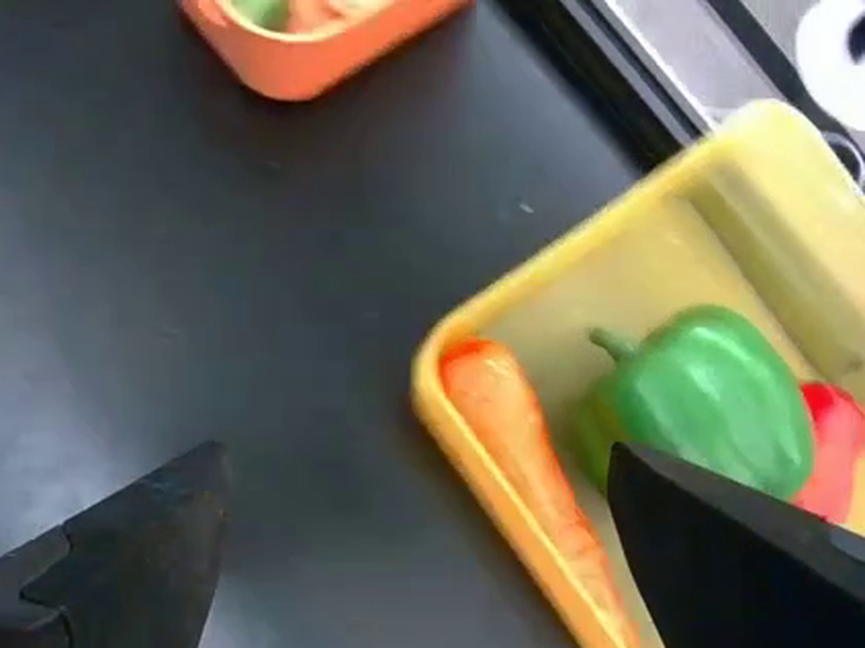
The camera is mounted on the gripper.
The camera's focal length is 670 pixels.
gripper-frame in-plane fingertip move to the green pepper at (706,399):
102 millimeters right, 35 millimeters down
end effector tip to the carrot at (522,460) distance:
143 millimeters
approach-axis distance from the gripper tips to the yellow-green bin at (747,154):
189 millimeters
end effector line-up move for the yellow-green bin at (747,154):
143 millimeters right, 41 millimeters up
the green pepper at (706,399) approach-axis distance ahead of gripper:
110 millimeters
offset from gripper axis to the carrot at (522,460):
44 millimeters right, 64 millimeters down
